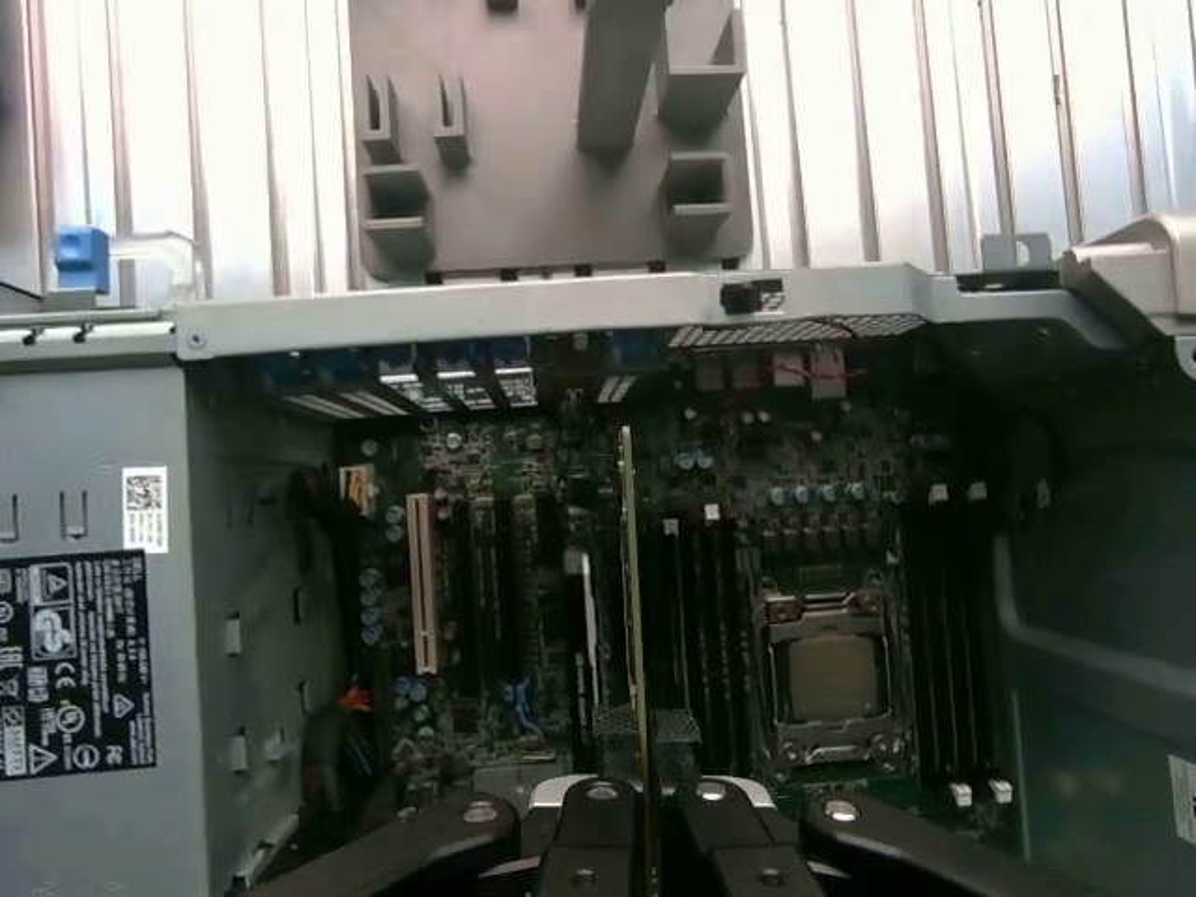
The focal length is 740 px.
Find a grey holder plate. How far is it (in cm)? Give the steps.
Position in the image: (475, 178)
Opposite edges: (355, 140), (742, 121)
Apparent size = √((742 - 355)² + (140 - 121)²) = 387 px
Physical size ≈ 20.2 cm
Distance from the camera = focal length × physical size / apparent size = 740 × 20.2 / 387 = 38.6 cm
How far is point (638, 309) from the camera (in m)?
0.224
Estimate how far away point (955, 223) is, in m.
0.406
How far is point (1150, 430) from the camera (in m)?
0.276
